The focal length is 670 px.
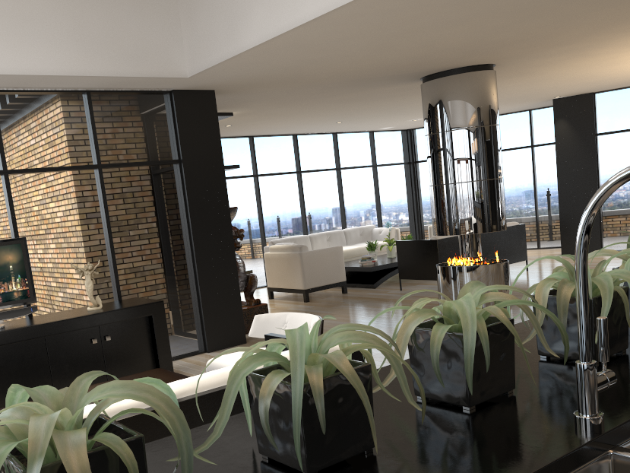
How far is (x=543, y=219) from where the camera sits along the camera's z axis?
1353 centimetres

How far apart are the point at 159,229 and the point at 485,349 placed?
601 cm

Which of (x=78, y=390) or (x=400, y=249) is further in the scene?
(x=400, y=249)

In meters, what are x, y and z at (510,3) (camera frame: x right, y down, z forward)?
(1.43, -1.69, 5.13)

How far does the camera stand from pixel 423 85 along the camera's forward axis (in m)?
8.01

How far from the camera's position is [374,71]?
7.27 meters

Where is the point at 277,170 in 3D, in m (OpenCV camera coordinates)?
(-0.71, -1.21, 12.63)

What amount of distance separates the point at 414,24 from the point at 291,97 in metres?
3.13

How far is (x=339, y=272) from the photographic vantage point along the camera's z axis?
10.3 metres

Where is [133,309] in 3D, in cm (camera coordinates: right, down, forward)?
(-160, 64, 584)

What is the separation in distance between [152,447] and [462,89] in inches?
277

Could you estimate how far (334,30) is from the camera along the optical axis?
17.4 feet

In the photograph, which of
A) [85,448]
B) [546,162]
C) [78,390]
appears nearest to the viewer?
[85,448]

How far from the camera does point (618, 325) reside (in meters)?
1.48

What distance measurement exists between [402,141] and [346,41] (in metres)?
9.10

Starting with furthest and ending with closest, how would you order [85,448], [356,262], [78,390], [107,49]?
[356,262], [107,49], [78,390], [85,448]

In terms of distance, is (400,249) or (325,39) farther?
(400,249)

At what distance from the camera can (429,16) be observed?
17.1 feet

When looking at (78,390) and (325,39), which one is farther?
(325,39)

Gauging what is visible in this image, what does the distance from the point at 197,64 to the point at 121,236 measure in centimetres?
181

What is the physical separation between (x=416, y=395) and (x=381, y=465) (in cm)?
33

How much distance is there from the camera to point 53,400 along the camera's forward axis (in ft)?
2.87

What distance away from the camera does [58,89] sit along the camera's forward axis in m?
6.25
